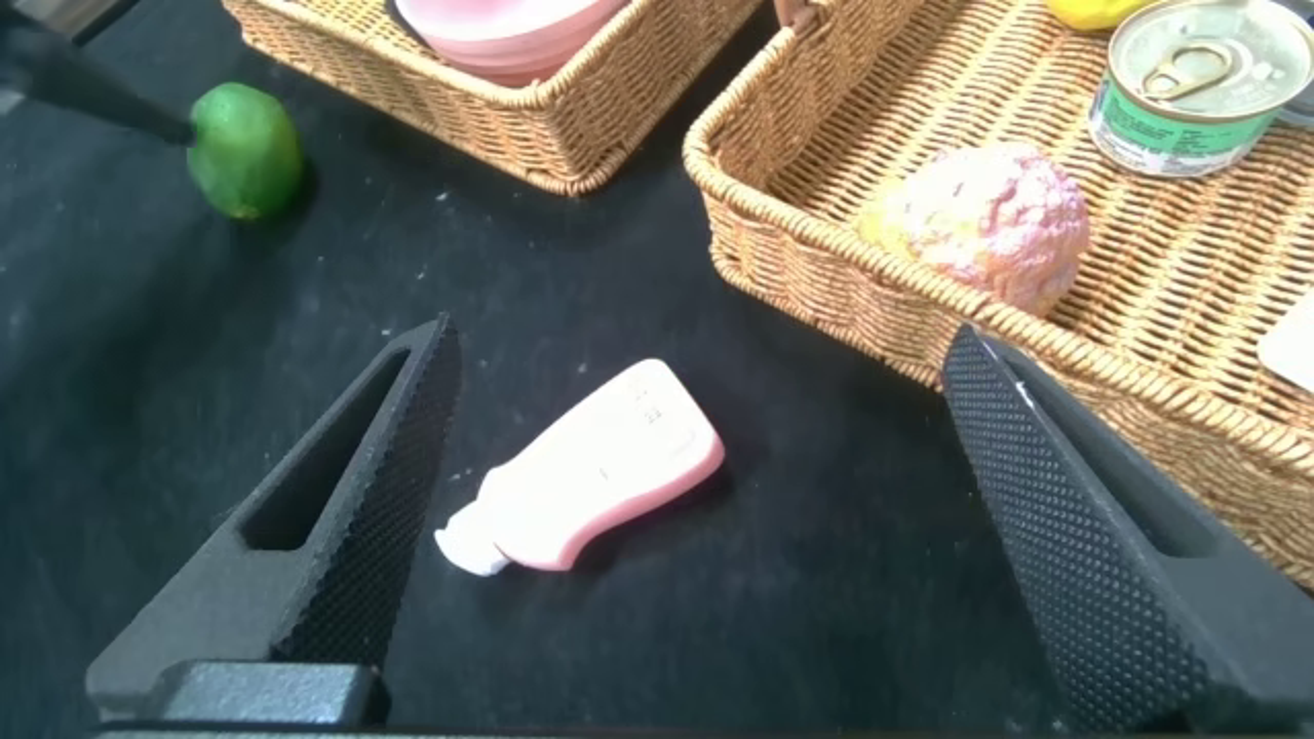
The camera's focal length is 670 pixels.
(1) If a tool sweeps the green lemon-shaped fruit at pixel (x=243, y=154) rightward in the camera image, does the green lemon-shaped fruit at pixel (x=243, y=154) get closer to the pink squeeze bottle at pixel (x=631, y=448)?
Solution: yes
(2) Suppose the green lemon-shaped fruit at pixel (x=243, y=154) leans over sideways onto the pink squeeze bottle at pixel (x=631, y=448). Which side of the green lemon-shaped fruit at pixel (x=243, y=154) should be propped, left or right, camera's view?
Solution: right
